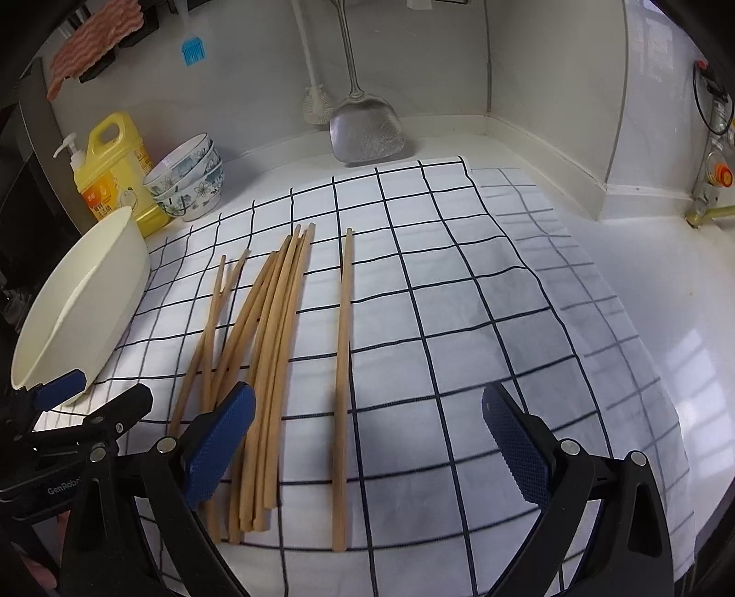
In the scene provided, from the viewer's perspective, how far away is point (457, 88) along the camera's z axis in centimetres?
33.0

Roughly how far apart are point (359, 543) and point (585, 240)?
0.993 feet

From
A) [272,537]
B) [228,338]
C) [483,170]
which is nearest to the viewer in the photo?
[272,537]

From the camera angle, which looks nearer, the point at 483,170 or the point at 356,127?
the point at 483,170

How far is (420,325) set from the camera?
179mm

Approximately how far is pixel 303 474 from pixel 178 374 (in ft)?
0.429

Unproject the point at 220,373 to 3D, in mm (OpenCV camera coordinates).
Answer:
(-102, 41, 173)

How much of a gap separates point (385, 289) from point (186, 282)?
0.675ft

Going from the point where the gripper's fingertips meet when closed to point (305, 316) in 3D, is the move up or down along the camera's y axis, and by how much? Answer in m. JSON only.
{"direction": "up", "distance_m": 0.034}

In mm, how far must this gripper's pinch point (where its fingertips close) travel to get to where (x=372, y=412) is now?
28

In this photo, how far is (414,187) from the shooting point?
0.867ft

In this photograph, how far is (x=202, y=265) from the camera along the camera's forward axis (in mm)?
259

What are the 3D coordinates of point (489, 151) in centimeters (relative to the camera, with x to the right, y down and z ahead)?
(18.0, -24.2, 34.3)

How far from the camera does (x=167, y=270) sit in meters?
0.271

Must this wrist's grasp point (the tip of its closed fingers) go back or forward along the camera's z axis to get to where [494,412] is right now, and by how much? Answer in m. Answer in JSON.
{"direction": "back", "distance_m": 0.034}

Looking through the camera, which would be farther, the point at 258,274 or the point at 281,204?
the point at 281,204

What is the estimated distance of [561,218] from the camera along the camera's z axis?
0.231 m

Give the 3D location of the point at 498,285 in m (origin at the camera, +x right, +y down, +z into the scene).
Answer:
(0.091, -0.020, 0.185)

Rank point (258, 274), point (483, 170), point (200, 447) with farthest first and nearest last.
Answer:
point (483, 170) → point (258, 274) → point (200, 447)

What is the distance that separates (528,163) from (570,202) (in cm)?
10.6

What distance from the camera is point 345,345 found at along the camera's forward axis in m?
0.175

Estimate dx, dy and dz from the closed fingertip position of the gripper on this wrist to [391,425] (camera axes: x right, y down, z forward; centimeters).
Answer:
(1.1, 2.4, 1.5)

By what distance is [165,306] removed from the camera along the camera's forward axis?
23.0 cm

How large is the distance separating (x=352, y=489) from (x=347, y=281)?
0.461 ft

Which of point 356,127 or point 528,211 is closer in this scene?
point 528,211

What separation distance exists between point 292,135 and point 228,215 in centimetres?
18.3

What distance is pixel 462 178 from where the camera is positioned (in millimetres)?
261
